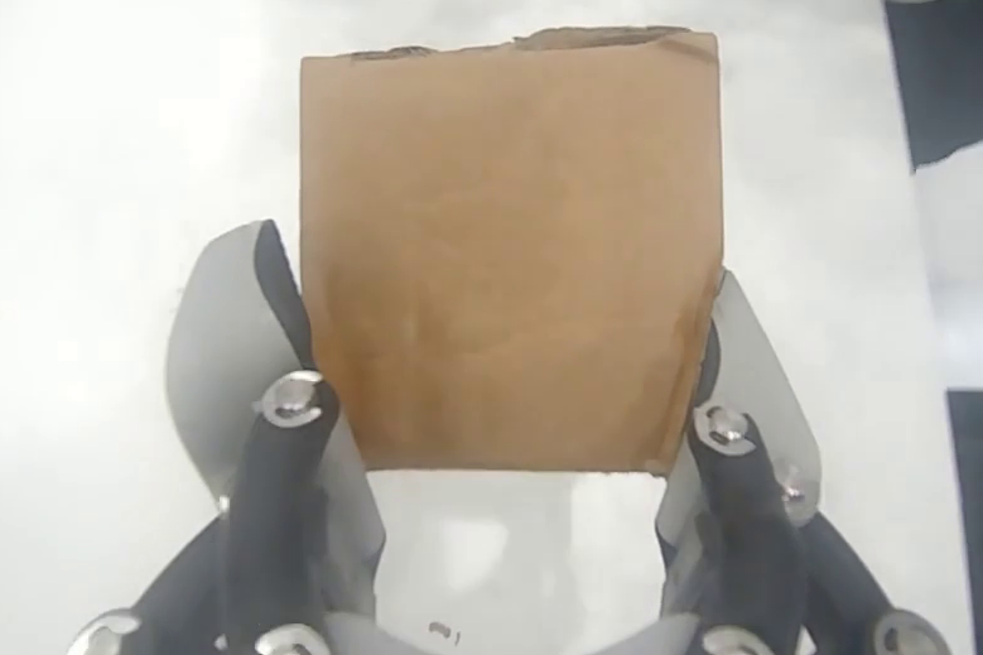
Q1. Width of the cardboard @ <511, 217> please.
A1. 7.6 cm

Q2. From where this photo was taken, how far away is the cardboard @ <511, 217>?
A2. 10.6 cm

